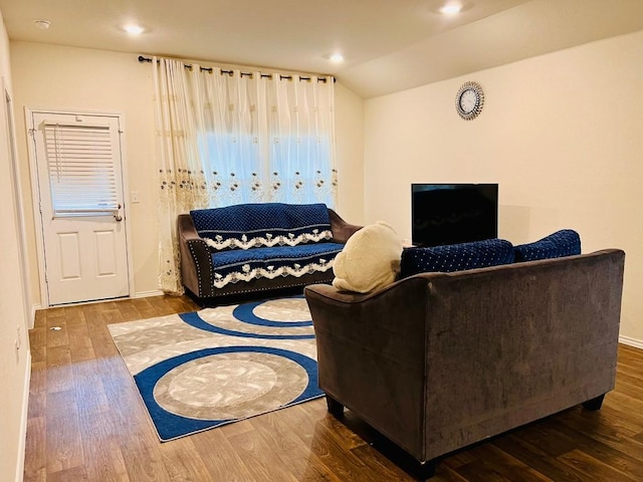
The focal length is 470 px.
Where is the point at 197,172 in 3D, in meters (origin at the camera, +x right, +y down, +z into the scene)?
(-1.40, -0.78, 5.31)

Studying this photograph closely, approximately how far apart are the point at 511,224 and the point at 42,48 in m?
4.84

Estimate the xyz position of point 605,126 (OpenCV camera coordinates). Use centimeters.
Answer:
(220, -89, 365)

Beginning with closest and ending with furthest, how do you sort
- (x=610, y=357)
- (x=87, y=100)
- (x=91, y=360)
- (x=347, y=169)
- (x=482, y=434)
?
1. (x=482, y=434)
2. (x=610, y=357)
3. (x=91, y=360)
4. (x=87, y=100)
5. (x=347, y=169)

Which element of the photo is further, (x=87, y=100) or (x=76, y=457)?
(x=87, y=100)

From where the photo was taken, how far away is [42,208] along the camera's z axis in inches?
185

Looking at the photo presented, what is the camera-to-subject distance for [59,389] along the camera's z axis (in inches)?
116

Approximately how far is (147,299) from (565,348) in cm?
421

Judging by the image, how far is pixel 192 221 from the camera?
513cm

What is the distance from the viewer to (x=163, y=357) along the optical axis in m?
3.41

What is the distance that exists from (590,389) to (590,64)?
8.63ft

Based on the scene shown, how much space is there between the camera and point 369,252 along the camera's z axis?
212 centimetres

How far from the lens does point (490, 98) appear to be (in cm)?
462

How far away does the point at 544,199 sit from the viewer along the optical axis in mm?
4152

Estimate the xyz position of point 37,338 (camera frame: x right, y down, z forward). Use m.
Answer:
(-2.33, 0.81, 3.87)

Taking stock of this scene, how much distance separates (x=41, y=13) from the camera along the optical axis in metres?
3.72

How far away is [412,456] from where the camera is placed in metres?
2.04

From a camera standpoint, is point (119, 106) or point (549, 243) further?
point (119, 106)

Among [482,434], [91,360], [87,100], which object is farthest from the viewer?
[87,100]

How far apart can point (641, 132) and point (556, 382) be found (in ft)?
7.32

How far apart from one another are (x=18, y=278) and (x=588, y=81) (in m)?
4.47

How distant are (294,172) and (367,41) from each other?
1.89 metres

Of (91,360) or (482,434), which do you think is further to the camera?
(91,360)
